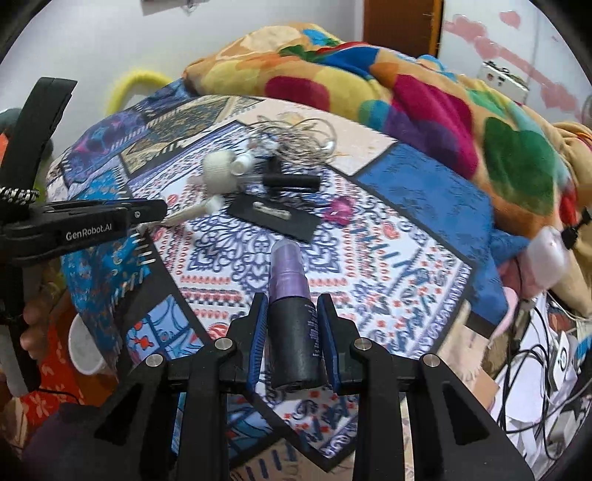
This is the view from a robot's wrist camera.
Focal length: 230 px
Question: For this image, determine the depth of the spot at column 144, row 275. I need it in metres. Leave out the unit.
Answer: 0.155

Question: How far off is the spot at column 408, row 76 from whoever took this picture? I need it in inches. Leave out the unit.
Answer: 9.8

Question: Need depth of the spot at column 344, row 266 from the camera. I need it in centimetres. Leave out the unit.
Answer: 14.8

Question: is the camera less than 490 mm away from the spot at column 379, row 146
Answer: Yes.

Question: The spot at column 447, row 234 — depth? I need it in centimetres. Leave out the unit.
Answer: 15.6

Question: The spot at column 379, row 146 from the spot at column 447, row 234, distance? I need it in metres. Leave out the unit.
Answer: 0.124

